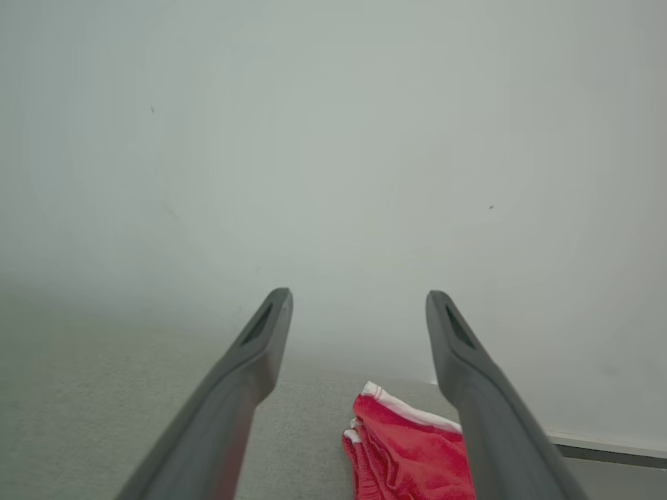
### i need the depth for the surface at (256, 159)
55.3 cm.

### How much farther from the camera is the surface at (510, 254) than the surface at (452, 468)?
28.9 cm.

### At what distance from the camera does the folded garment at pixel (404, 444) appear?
27.6 cm.

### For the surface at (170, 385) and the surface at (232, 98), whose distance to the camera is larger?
The surface at (232, 98).

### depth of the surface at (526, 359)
63.6 cm.

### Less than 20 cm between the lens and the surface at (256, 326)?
Yes.

